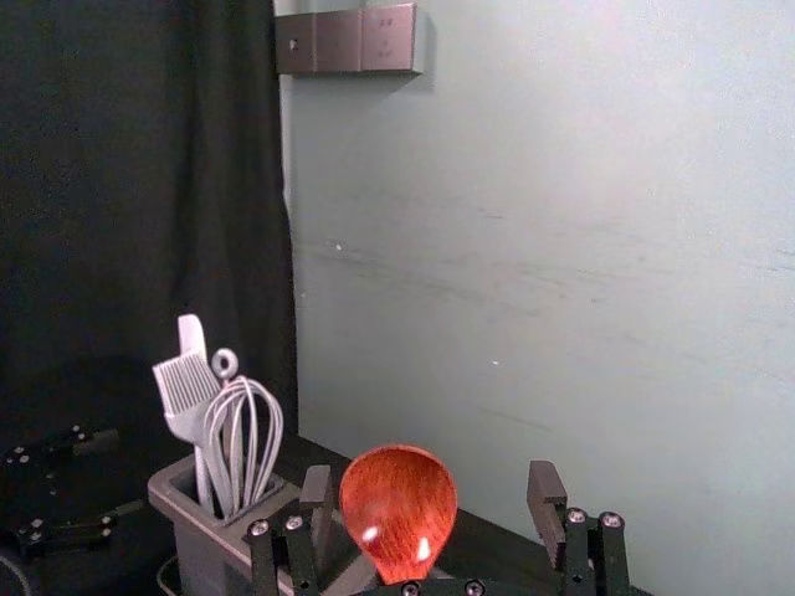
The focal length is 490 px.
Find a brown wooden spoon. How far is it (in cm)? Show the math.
Pixel: (399, 499)
Endpoints: (364, 454), (438, 555)
Span in pixels = sqrt((438 - 364)**2 + (555 - 454)**2) = 125 px
Real span ~ 6.5 cm
Depth = focal length * real span / span in pixels = 490 * 6.5 / 125 = 25.5 cm
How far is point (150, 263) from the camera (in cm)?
81.5
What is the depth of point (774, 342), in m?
0.600
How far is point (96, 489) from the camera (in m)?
0.537
